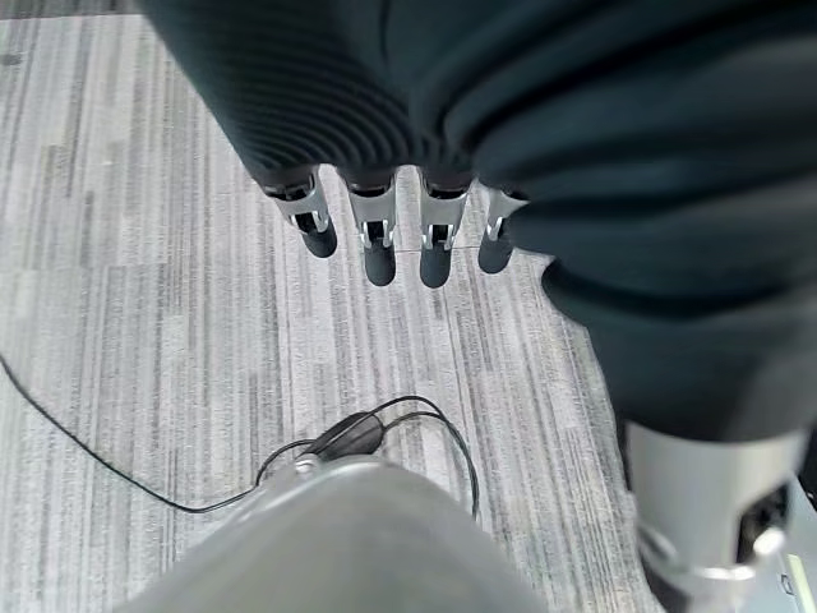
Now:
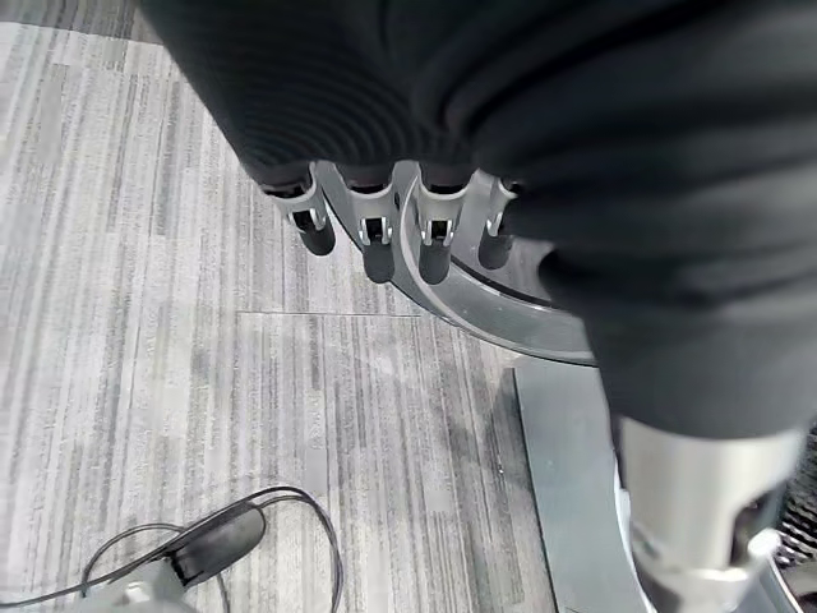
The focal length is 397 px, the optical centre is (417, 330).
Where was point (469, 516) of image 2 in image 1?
[601, 433]
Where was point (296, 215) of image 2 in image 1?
on the gripper
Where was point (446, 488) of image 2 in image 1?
[574, 406]
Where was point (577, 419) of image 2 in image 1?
hidden
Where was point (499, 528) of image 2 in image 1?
hidden
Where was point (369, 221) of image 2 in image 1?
on the gripper
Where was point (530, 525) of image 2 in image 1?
hidden
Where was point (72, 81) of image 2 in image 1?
hidden
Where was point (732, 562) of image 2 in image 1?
on the gripper
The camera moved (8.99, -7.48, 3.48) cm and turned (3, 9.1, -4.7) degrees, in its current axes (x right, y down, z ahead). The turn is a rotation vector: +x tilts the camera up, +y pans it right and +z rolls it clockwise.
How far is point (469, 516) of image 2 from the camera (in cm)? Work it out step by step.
Same point in image 1: (601, 433)
Lens distortion: small
Without the rotation = (601, 433) rotated by (-3, -9.1, 4.7) degrees = (522, 461)
Parallax in y = 461 - 516 = -55 px
Pixels from centre = 461 - 330 = 131 px
Depth = (focal length * move down - pixels from centre * move ahead) / parallax = (397 * (-7.48) - 131 * 3.48) / (-55) = (-2969.56 - 455.88) / (-55) = -3425.44 / (-55) = 62.3 cm
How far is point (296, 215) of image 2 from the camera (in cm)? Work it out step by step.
Same point in image 1: it moves with the camera, so can't triangulate
Depth by eye ≈ 13.9 cm
